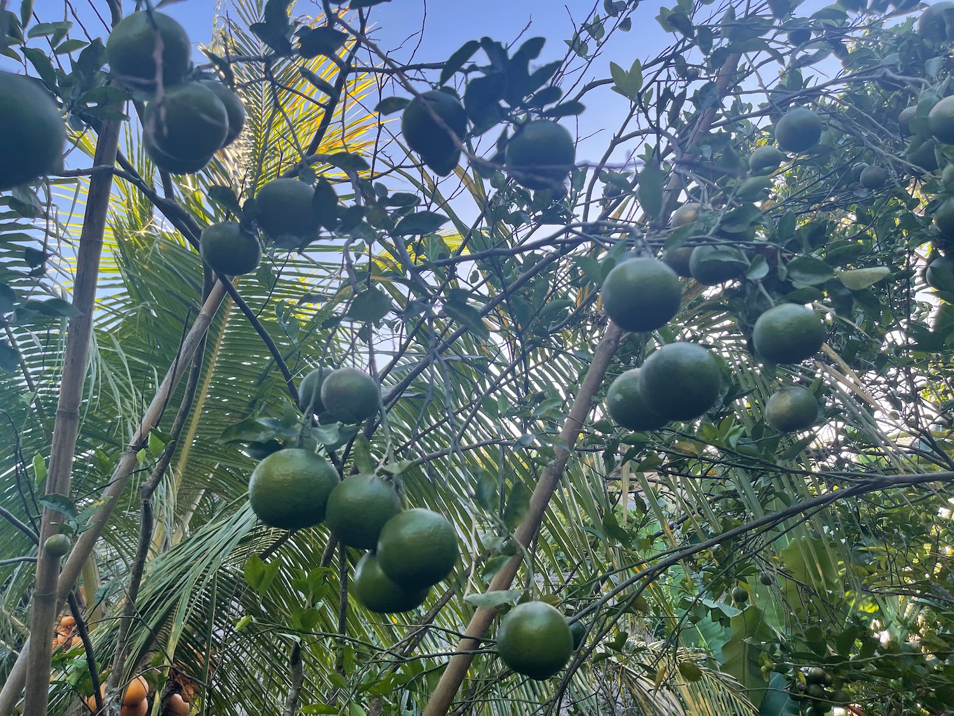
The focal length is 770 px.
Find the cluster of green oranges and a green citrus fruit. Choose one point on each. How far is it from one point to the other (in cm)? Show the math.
Cluster of green oranges: pixel (355, 503), depth ≈ 62.4 cm
Green citrus fruit: pixel (291, 489), depth ≈ 63.7 cm
Difference in the image plane ≈ 5.6 cm
Depth difference = 63.7 - 62.4 = 1.3 cm
Total distance = √(difference in the image plane² + depth difference²) = √(5.6² + 1.3²) = 5.7 cm
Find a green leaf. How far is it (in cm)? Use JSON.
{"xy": [493, 599], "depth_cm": 59.4}
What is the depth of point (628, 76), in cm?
91.2
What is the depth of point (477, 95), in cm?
67.0
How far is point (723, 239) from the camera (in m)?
0.715
